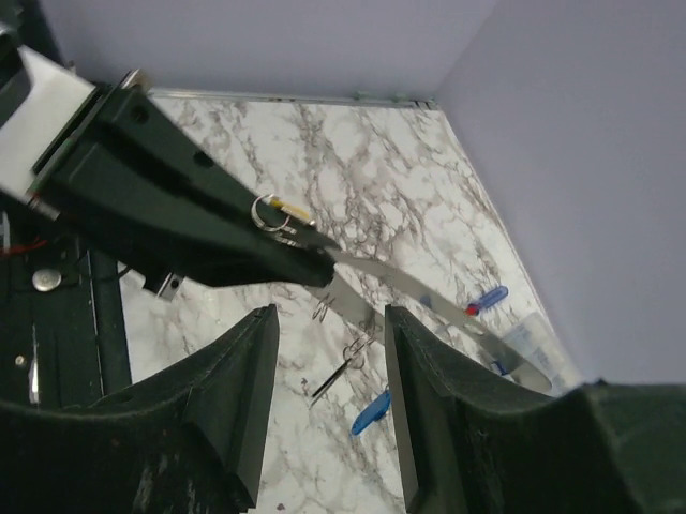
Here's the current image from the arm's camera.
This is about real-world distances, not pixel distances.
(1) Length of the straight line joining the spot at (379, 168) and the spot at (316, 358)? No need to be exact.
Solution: about 16 inches
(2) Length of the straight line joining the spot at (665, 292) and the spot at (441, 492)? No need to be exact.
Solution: about 28 inches
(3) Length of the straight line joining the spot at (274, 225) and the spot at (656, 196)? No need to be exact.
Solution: about 25 inches
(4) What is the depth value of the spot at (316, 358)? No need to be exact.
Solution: about 24 inches
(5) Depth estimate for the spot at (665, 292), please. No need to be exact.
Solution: about 24 inches
